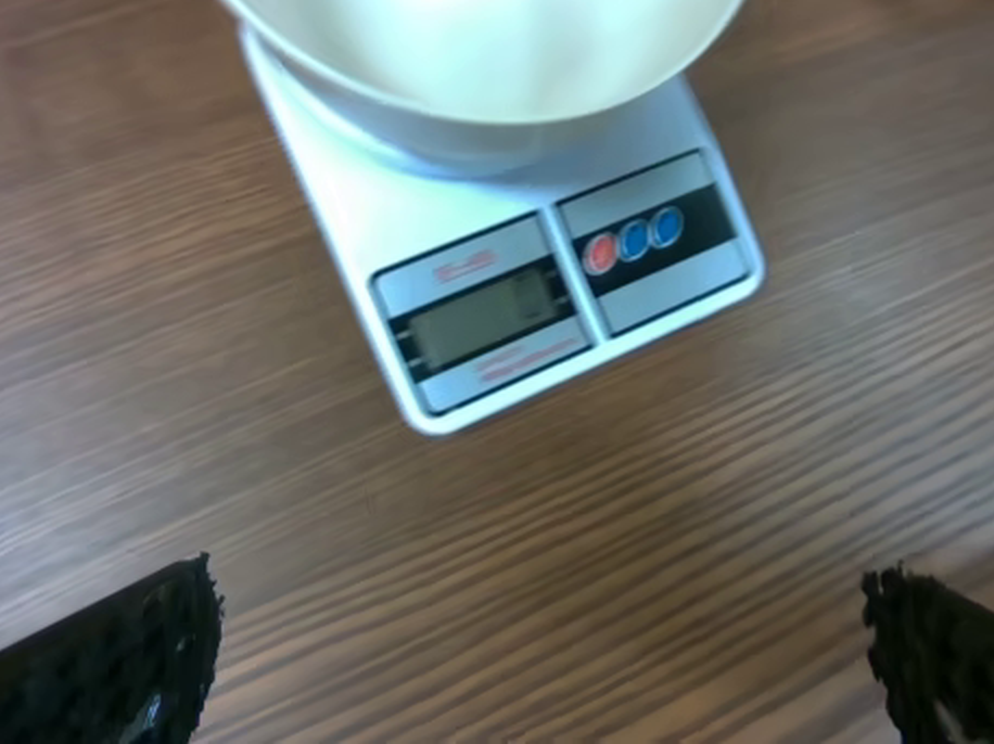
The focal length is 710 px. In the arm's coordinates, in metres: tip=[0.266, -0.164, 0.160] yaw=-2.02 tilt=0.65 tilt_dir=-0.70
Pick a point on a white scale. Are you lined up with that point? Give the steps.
White scale: pixel (515, 309)
Going straight down, the gripper lands at: (473, 522)
Error right in the image ~ 0.011 m
Error up in the image ~ 0.078 m
Image right, in the arm's axes = (cos(yaw), sin(yaw)) = (cos(-2.02), sin(-2.02)) = (-0.434, -0.901)
Image up, in the arm's axes = (-sin(yaw), cos(yaw)) = (0.901, -0.434)
Move = error right * image right + error up * image up = 0.011 * (-0.434, -0.901) + 0.078 * (0.901, -0.434) = (0.066, -0.044) m
Goal = tip + move = (0.266, -0.164) + (0.066, -0.044) = (0.332, -0.208) m
Distance to move = sqrt(0.066**2 + (-0.044)**2) = 0.079 m
Lined up (within 0.02 m)? 0.079 >= 0.02, so no
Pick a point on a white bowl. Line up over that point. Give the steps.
White bowl: pixel (495, 50)
Going straight down, the gripper lands at: (473, 522)
Error right in the image ~ 0.001 m
Error up in the image ~ 0.167 m
Image right, in the arm's axes = (cos(yaw), sin(yaw)) = (cos(-2.02), sin(-2.02)) = (-0.434, -0.901)
Image up, in the arm's axes = (-sin(yaw), cos(yaw)) = (0.901, -0.434)
Move = error right * image right + error up * image up = 0.001 * (-0.434, -0.901) + 0.167 * (0.901, -0.434) = (0.150, -0.073) m
Goal = tip + move = (0.266, -0.164) + (0.150, -0.073) = (0.416, -0.237) m
Distance to move = sqrt(0.150**2 + (-0.073)**2) = 0.167 m
Lined up to begin with (within 0.02 m)? 0.167 >= 0.02, so no
